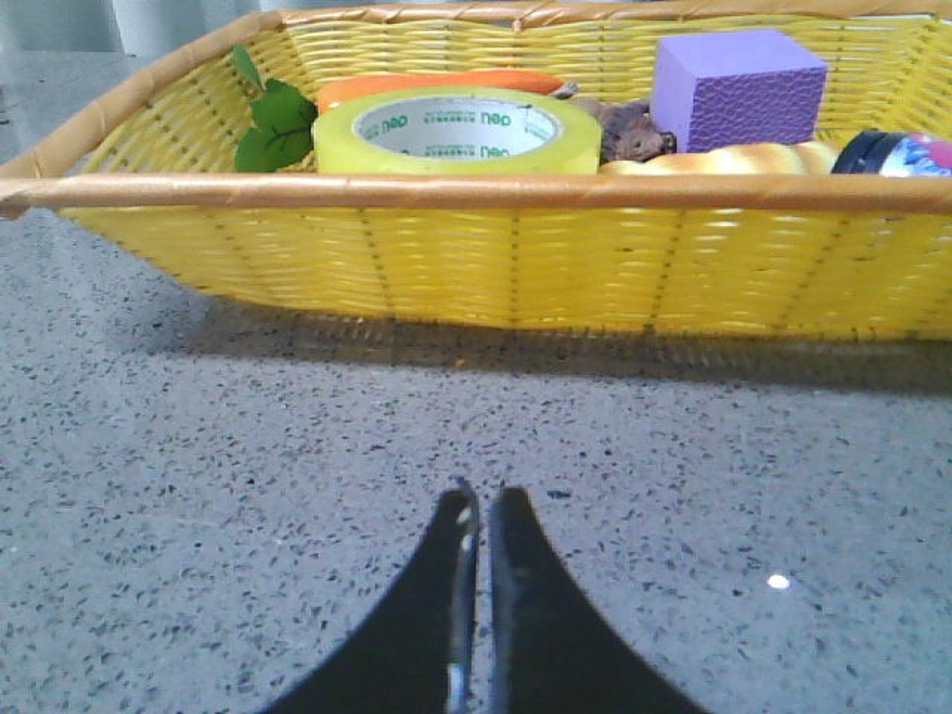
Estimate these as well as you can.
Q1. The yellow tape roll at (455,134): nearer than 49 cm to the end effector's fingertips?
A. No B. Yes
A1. B

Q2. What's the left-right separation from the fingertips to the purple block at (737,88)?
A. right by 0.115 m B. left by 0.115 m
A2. A

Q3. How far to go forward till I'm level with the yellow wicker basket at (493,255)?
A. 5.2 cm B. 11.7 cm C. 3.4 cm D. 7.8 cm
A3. B

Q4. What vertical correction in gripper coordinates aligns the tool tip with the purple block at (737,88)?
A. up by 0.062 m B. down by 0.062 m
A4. A

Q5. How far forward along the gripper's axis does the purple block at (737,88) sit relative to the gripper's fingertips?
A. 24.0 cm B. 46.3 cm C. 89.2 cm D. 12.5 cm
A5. A

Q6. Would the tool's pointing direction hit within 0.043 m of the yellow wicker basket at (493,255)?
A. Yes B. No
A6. A

